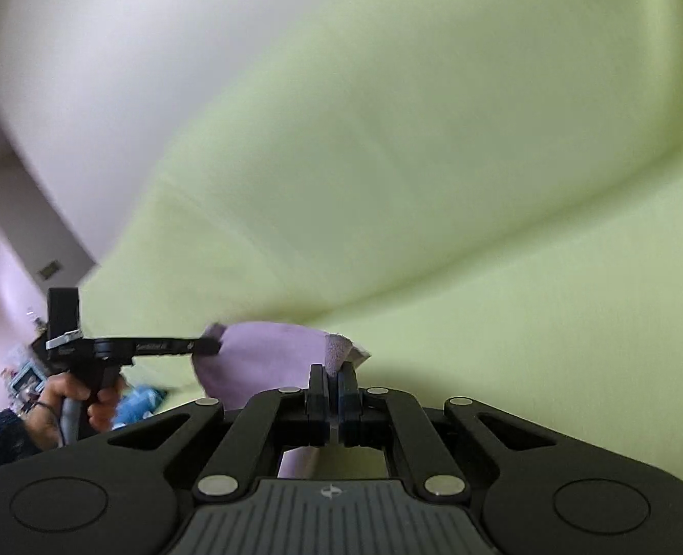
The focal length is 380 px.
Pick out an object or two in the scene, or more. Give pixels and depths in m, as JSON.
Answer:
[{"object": "white wall", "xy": [106, 67], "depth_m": 1.045}]

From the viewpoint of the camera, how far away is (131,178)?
131.1cm

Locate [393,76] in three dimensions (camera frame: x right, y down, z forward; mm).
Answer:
(77, -295, 501)

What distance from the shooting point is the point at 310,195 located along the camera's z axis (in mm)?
671

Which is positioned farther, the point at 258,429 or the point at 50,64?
the point at 50,64

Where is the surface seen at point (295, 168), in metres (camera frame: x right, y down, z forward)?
(-0.081, -0.192, 0.650)

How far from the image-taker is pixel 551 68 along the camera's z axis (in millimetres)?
408

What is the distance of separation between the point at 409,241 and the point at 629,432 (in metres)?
0.501

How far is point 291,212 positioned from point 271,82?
0.244 meters

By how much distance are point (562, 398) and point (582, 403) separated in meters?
0.020

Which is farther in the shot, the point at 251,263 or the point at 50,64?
the point at 50,64

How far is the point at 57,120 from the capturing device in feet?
4.268

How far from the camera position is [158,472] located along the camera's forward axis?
0.185ft

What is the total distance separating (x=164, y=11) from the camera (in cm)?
85.5

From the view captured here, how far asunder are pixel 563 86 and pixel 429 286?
36.6 cm

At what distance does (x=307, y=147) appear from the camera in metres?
0.618

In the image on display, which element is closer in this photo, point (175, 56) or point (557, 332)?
point (557, 332)

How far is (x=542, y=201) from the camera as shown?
535 millimetres
